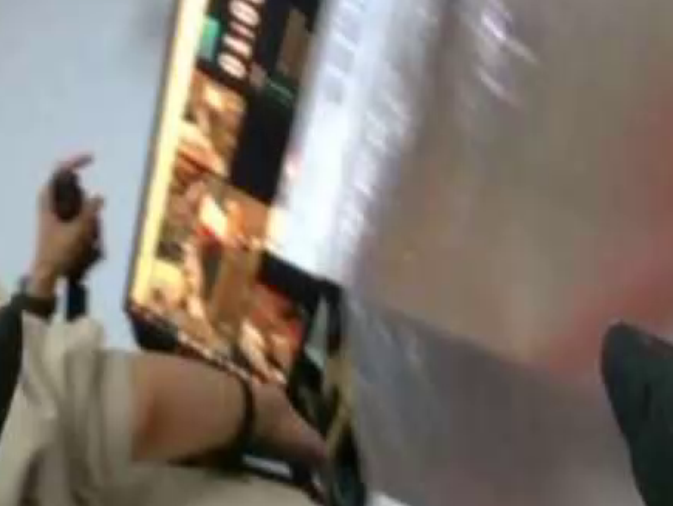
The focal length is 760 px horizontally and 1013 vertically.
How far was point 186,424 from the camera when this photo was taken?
823 mm

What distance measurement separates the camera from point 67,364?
720 mm

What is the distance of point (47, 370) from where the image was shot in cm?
71.2

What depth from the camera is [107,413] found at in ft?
2.446
